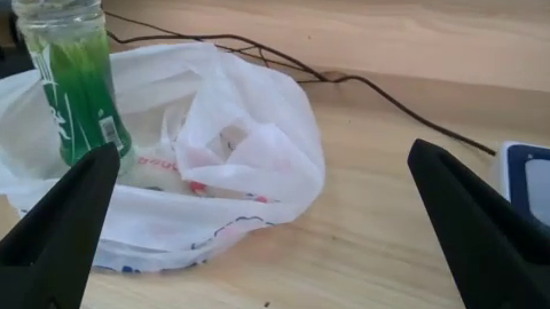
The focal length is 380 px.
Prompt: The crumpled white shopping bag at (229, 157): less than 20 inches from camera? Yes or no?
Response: yes

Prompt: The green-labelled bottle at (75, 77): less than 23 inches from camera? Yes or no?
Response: yes

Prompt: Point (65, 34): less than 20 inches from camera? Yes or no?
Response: yes

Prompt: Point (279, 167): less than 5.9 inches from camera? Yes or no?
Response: no

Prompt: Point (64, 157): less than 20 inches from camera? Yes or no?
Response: yes

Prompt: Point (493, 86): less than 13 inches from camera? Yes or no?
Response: no

